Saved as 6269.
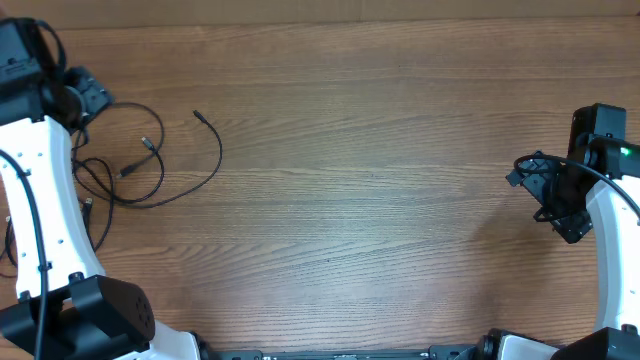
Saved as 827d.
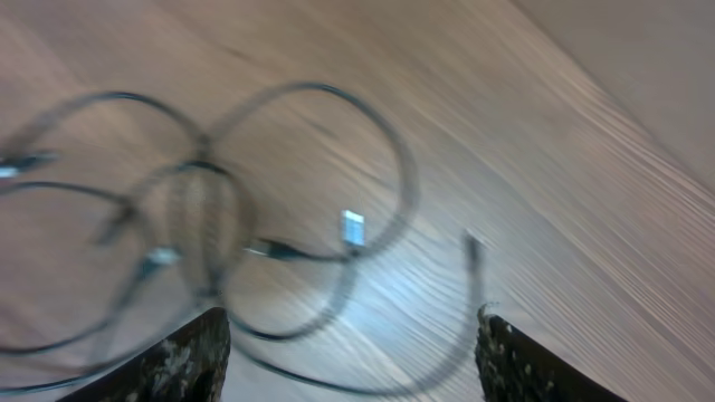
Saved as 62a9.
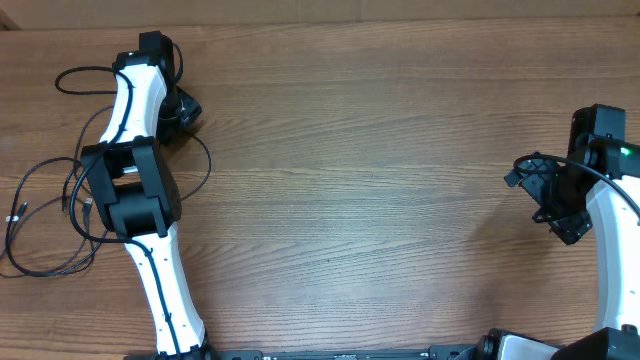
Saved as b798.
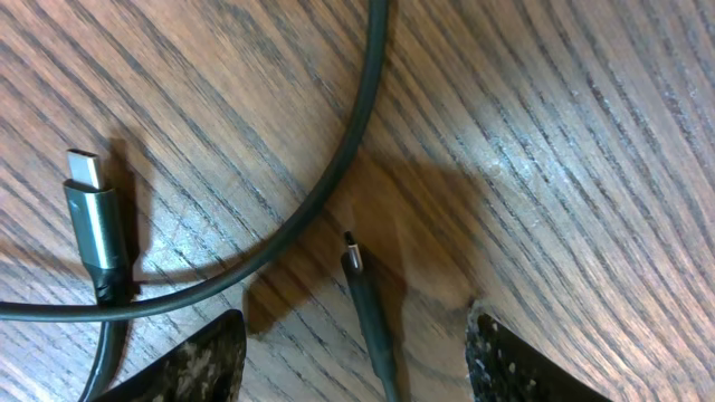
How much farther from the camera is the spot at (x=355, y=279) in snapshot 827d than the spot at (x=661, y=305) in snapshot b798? 25.0 centimetres
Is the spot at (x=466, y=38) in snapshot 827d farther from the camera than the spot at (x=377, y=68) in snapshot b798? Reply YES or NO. YES
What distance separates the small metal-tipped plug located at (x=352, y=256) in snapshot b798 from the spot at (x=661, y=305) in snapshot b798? approx. 8.0 centimetres
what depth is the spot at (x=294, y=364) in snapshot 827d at approx. 32.5 centimetres
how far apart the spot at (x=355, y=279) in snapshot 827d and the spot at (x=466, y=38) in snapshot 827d approx. 28.2 centimetres
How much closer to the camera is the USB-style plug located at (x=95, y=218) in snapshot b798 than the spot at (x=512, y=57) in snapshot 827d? 31.7 centimetres
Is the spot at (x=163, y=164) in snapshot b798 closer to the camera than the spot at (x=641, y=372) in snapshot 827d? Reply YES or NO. YES
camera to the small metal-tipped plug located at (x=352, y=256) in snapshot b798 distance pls approx. 9.0 centimetres
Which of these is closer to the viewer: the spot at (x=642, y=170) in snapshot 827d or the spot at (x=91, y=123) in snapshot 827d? the spot at (x=91, y=123) in snapshot 827d
